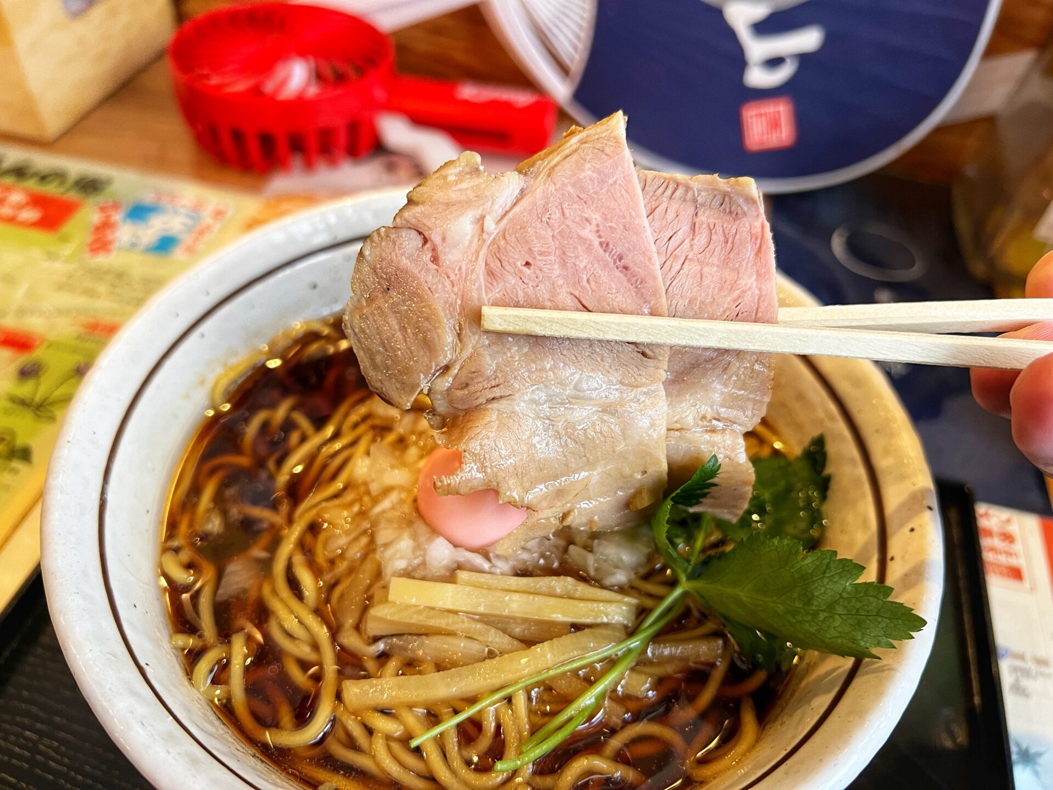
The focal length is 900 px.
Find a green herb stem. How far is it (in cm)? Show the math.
Pixel: (557, 669)
Endpoints: (409, 745), (685, 593)
Size in pixels = sqrt((685 - 409)**2 + (745 - 593)**2) = 315 px
Actual size ~ 7.1 cm
Depth = focal length * actual size / size in pixels = 900 * 7.1 / 315 = 20.3 cm
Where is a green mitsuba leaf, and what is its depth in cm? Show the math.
Pixel: (802, 597)
Endpoints: (692, 574), (920, 629)
Size in pixels = sqrt((920 - 692)**2 + (629 - 574)**2) = 235 px
Actual size ~ 4.8 cm
Depth = focal length * actual size / size in pixels = 900 * 4.8 / 235 = 18.4 cm
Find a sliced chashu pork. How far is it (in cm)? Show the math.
Pixel: (525, 384)
Endpoints: (474, 154), (578, 526)
Size in pixels = sqrt((578 - 474)**2 + (526 - 154)**2) = 386 px
Actual size ~ 7.8 cm
Depth = focal length * actual size / size in pixels = 900 * 7.8 / 386 = 18.2 cm
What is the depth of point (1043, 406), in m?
0.164
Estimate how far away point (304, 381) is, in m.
0.263
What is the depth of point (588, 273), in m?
0.180
